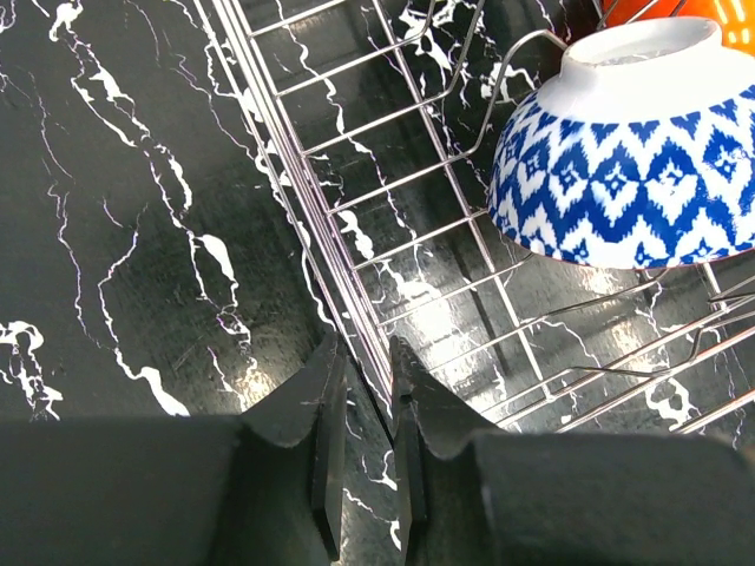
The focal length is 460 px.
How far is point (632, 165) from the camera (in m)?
0.145
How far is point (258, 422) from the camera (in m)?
0.077
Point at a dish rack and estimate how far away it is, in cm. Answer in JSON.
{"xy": [724, 318], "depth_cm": 27.2}
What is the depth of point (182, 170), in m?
0.233
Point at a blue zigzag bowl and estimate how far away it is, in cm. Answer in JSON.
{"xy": [625, 164], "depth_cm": 14.6}
